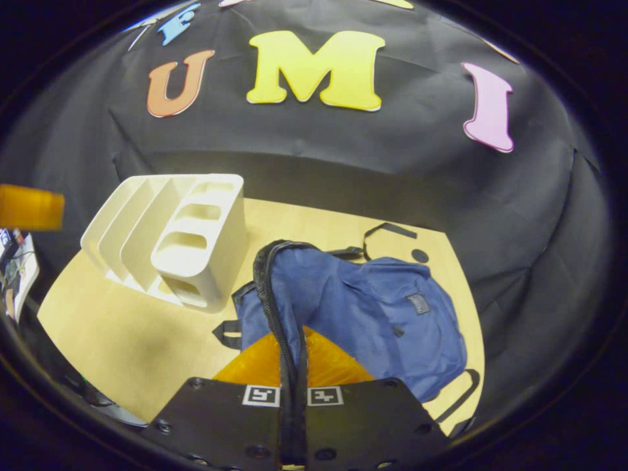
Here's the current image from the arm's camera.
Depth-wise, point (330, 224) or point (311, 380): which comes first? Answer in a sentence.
Comparing point (330, 224) with point (311, 380), the nearer to the camera is point (311, 380).
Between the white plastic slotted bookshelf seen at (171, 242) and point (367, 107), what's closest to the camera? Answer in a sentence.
Between the white plastic slotted bookshelf seen at (171, 242) and point (367, 107), the one that comes first in depth is the white plastic slotted bookshelf seen at (171, 242).
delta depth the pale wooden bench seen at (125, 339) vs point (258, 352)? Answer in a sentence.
The front-to-back separation from point (258, 352) back to the pale wooden bench seen at (125, 339) is 16.5 cm.
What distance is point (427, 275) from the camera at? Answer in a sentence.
The depth of point (427, 275) is 40.1 cm.
